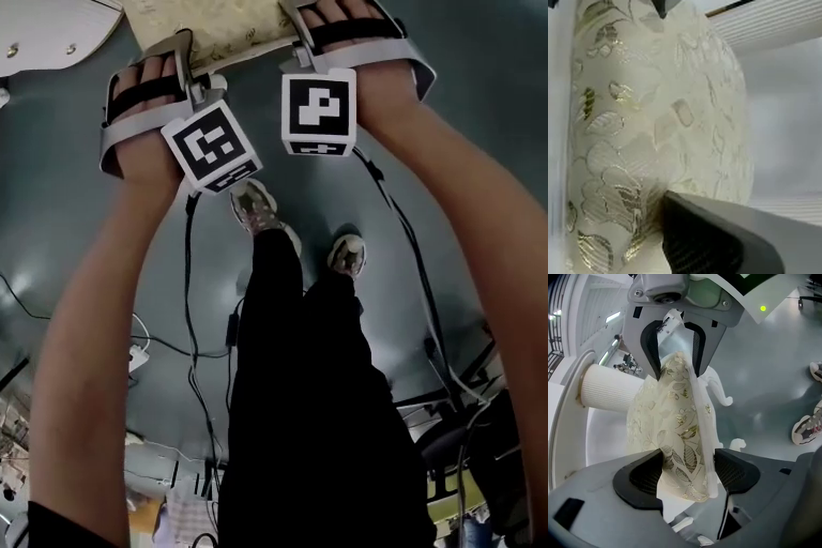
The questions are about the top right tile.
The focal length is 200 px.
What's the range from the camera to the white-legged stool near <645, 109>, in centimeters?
Looks like 10 centimeters.
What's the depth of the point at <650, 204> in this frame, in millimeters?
About 95 millimeters.
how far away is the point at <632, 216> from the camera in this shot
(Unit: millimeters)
The depth is 88 millimeters.
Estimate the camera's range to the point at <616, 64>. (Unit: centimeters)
I'd estimate 9 centimeters.
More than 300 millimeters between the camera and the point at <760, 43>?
yes
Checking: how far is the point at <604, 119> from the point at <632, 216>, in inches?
My estimate is 2 inches.
